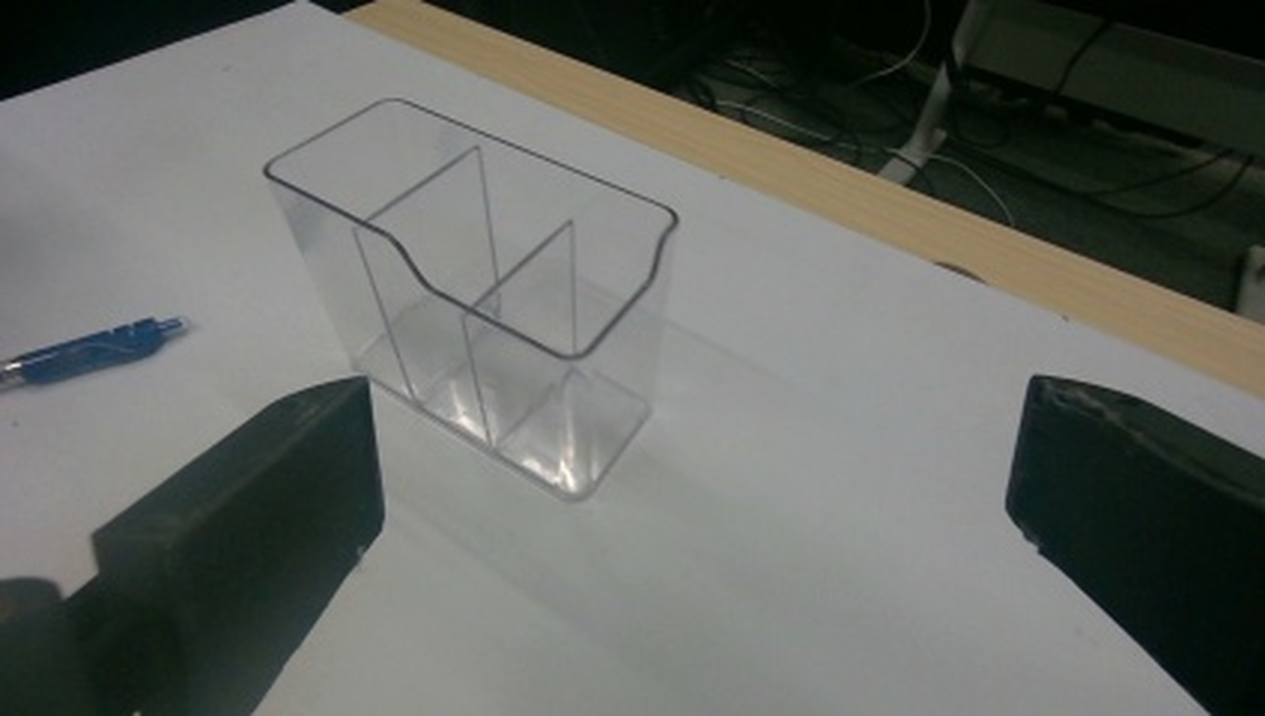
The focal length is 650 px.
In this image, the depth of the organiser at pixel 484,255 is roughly 261 mm.
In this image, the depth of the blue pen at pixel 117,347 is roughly 277 mm.
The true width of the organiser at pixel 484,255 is 152 mm.
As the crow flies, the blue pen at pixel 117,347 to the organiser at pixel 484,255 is 167 mm.
